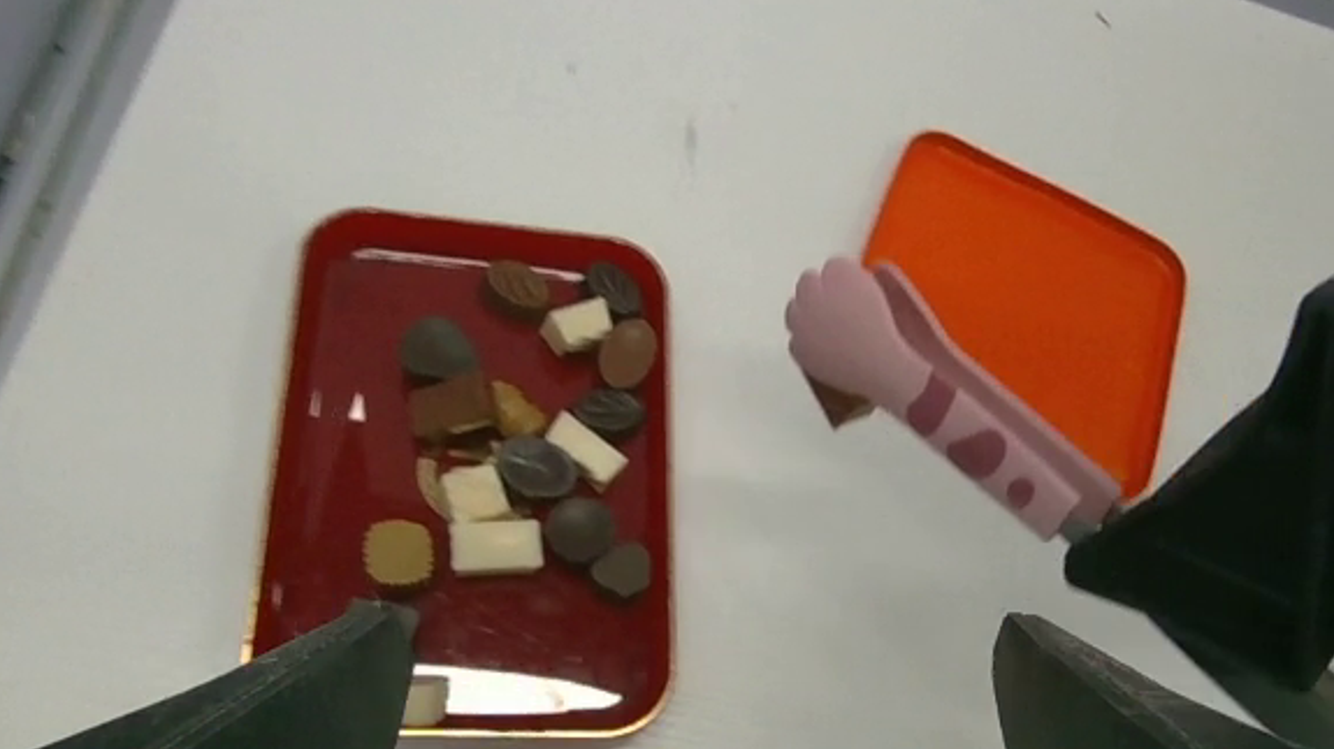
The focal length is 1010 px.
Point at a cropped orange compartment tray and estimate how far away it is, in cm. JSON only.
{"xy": [1052, 286], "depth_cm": 57.2}
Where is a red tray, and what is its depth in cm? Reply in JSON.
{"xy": [390, 272], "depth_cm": 46.7}
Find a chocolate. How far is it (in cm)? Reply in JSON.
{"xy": [629, 348], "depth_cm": 46.8}
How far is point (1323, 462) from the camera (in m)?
0.22
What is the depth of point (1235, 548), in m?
0.26
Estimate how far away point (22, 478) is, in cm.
40.0
